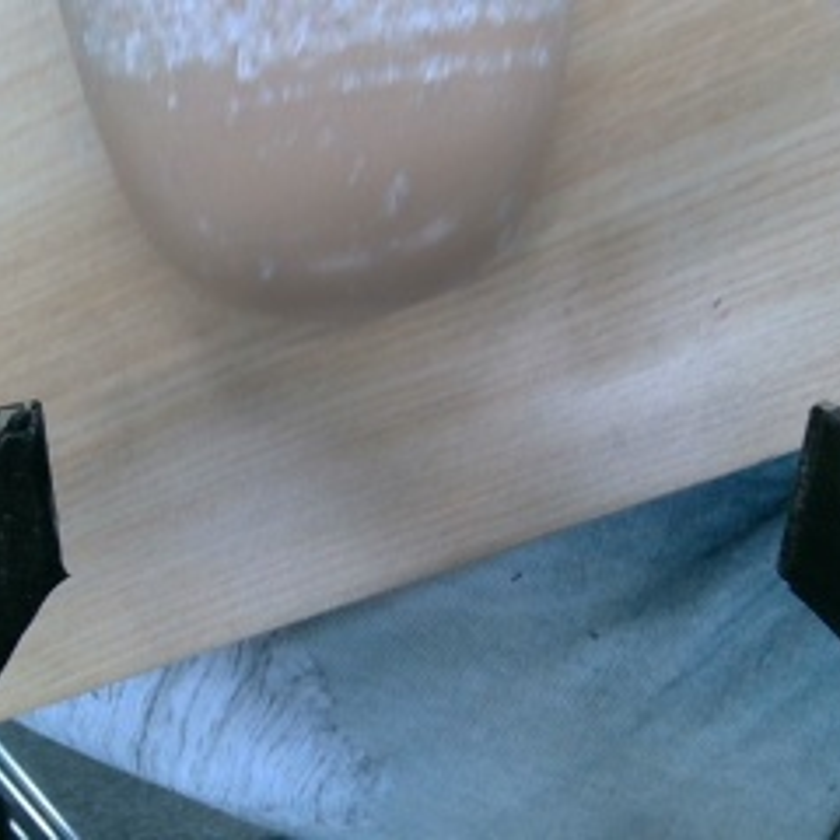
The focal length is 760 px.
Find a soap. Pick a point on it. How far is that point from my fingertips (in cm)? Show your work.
Where the fingertips would meet: at (408, 463), depth ~ 11.2 cm
Soap: at (327, 127), depth ~ 8.1 cm
Forward = object depth - fingertip depth = 8.1 - 11.2 = -3.1 cm
Right of the fingertips ~ -1.2 cm
Down from the fingertips ~ -3.8 cm
Straight-line distance = sqrt(forward**2 + right**2 + down**2) = sqrt((-3.1)**2 + (-1.2)**2 + (-3.8)**2) = 5.0 cm
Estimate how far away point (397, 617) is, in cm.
19.9
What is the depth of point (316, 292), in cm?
9.3
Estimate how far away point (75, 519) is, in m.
0.13
